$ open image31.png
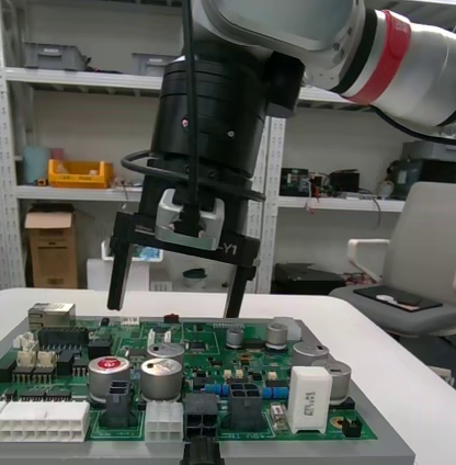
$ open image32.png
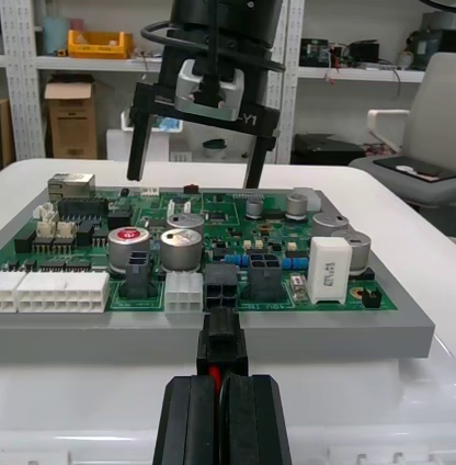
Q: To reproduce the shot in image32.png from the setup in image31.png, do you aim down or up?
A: Down.
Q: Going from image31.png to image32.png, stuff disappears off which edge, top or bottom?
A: Top.
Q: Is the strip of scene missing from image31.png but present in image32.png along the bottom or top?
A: Bottom.
